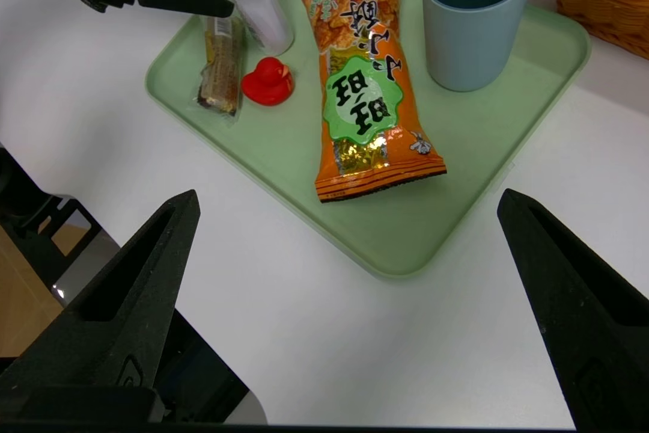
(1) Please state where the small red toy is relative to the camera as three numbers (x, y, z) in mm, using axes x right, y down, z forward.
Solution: (-45, -130, 373)
